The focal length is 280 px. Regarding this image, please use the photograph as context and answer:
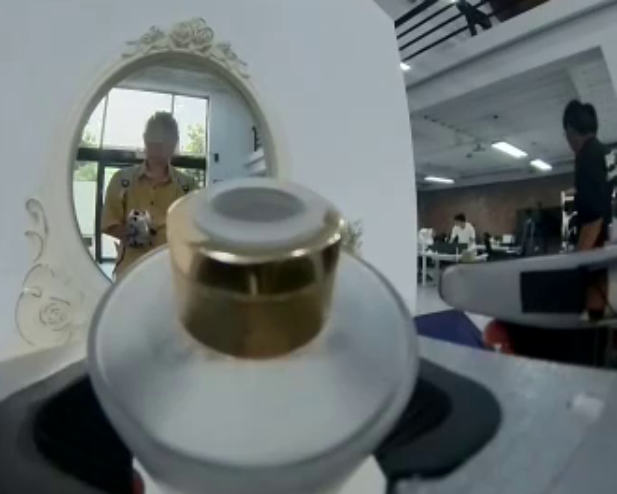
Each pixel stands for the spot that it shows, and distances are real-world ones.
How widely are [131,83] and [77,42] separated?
15.3 centimetres

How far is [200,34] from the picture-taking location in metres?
0.480

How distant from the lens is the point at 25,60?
0.295 metres

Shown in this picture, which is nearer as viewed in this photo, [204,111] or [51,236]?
[51,236]

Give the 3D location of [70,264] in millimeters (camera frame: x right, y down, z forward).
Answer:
(-436, 55, 416)

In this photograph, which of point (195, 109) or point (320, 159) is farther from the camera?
point (320, 159)

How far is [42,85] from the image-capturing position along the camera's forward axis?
12.87 inches

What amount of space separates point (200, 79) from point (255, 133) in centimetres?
18.7

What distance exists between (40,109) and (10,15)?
0.266 metres

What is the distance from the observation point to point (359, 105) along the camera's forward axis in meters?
0.864

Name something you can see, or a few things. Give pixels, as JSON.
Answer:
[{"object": "small container", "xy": [253, 337]}]

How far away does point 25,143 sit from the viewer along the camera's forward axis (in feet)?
1.086

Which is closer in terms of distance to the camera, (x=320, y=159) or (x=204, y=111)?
(x=204, y=111)

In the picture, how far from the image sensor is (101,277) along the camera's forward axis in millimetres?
463

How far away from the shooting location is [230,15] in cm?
54.4

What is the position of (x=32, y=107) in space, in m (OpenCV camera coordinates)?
(-0.515, -0.246, 0.326)

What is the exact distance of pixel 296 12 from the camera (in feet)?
2.225

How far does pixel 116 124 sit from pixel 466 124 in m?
4.907
